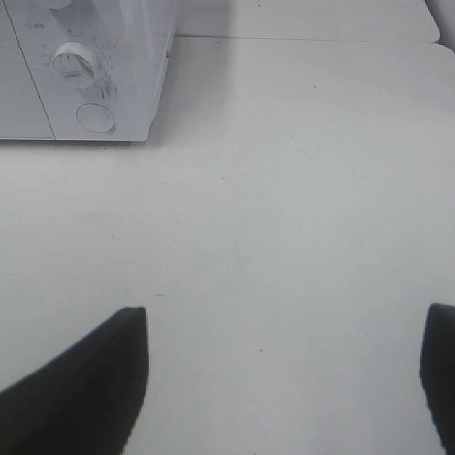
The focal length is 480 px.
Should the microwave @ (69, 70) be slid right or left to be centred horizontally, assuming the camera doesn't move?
Right.
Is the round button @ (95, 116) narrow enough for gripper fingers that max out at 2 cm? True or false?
False.
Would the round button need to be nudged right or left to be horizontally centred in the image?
Right.
